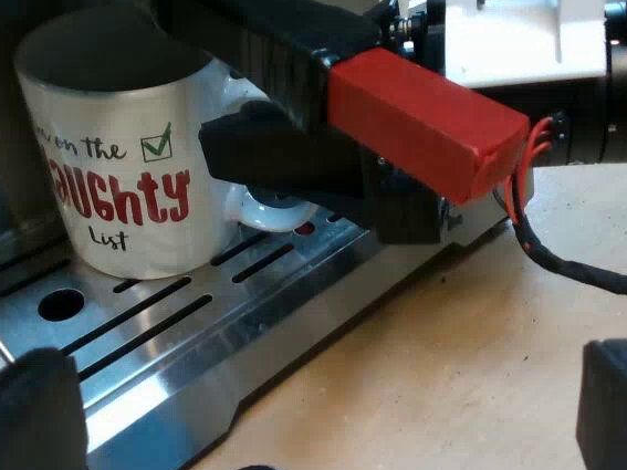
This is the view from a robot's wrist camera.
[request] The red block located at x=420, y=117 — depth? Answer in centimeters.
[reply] Its depth is about 14.8 centimeters.
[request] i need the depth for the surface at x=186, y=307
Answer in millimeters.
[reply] Around 292 millimeters.
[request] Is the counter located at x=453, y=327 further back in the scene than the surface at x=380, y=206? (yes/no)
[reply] Yes
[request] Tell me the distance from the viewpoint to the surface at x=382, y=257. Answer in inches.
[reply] About 13.1 inches from the camera.
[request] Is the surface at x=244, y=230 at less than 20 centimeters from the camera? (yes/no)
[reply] No
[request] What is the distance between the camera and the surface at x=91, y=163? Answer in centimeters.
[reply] Somewhere near 25.8 centimeters.
